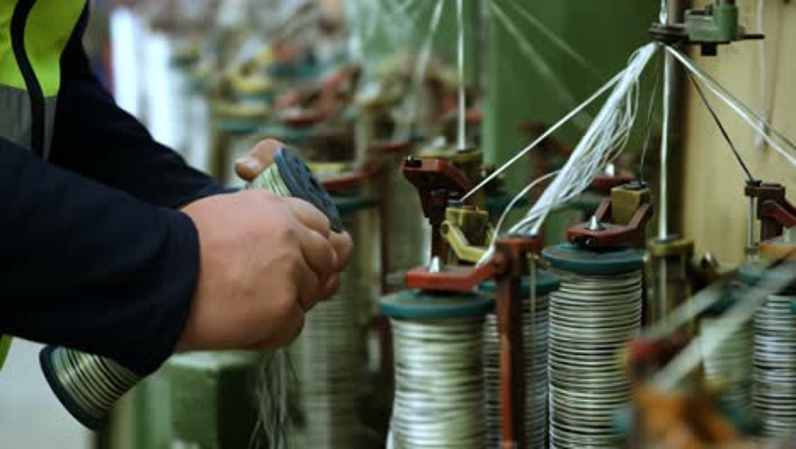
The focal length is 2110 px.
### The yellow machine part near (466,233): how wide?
Approx. 4 centimeters

